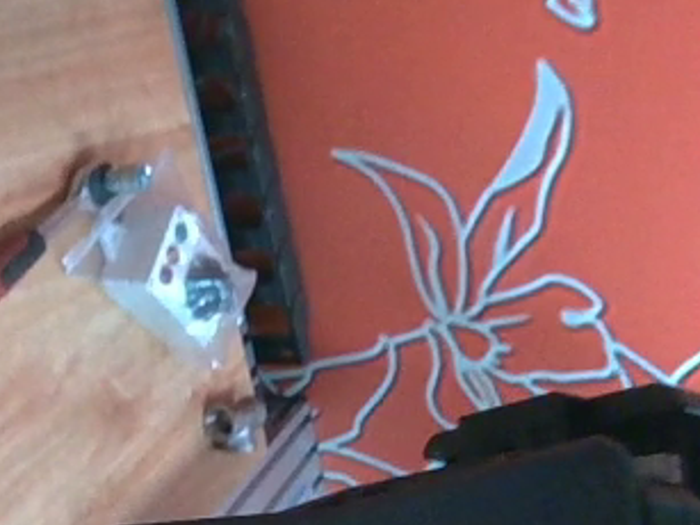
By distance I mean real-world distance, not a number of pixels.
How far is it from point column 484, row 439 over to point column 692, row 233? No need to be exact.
50 centimeters
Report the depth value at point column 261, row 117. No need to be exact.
69 centimeters
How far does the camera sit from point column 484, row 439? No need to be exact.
18 centimeters
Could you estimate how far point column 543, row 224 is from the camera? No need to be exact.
67 centimeters
